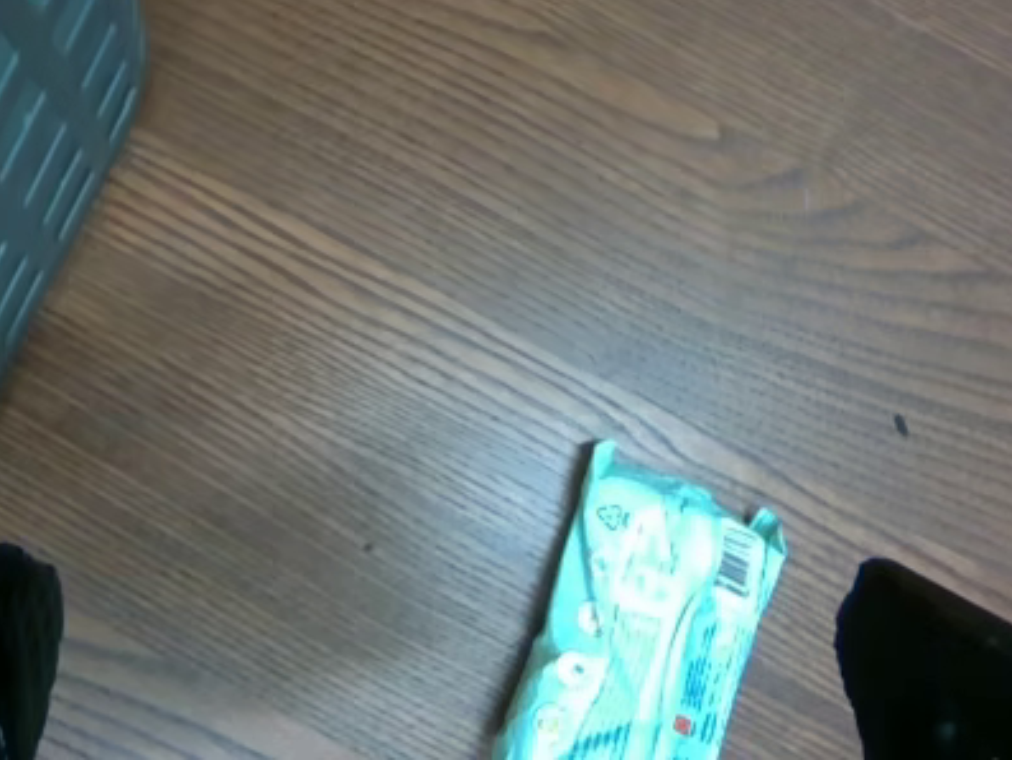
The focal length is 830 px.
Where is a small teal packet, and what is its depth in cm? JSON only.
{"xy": [666, 582], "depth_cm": 29.2}
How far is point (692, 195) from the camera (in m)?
0.347
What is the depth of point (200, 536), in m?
0.301
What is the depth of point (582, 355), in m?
0.329
